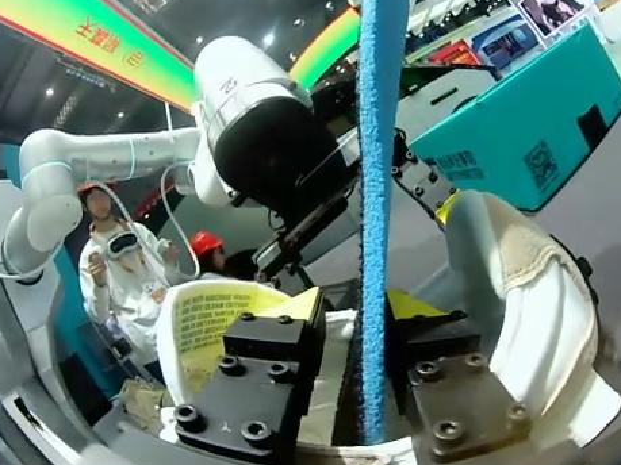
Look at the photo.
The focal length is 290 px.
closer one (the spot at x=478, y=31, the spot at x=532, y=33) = The spot at x=532, y=33.
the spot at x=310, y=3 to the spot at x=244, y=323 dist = 7.58 m.
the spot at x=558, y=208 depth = 0.21 m.
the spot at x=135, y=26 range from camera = 3.74 m.
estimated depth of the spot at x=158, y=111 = 5.67 m.
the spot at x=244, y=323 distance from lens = 0.09 m.
